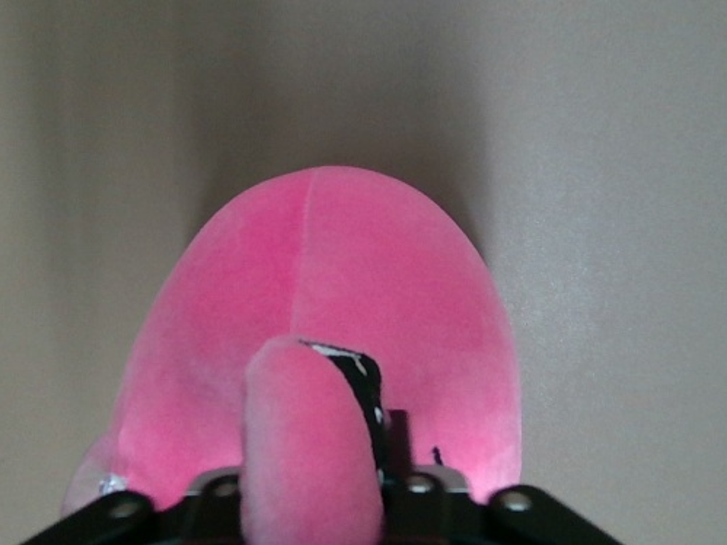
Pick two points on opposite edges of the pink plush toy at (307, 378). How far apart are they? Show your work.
Actual size ≈ 13.5 cm
Edges: (151, 309), (519, 472)
Size in the image = √((519 − 151)² + (472 − 309)²) = 402 px
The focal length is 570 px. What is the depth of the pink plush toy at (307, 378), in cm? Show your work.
Depth = focal length × actual size / size in the image = 570 × 13.5 / 402 = 19.1 cm
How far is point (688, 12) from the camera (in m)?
0.243
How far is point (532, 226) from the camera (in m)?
0.265
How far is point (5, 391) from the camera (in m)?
0.320
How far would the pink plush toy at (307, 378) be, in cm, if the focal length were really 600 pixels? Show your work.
Depth = focal length × actual size / size in the image = 600 × 13.5 / 402 = 20.1 cm
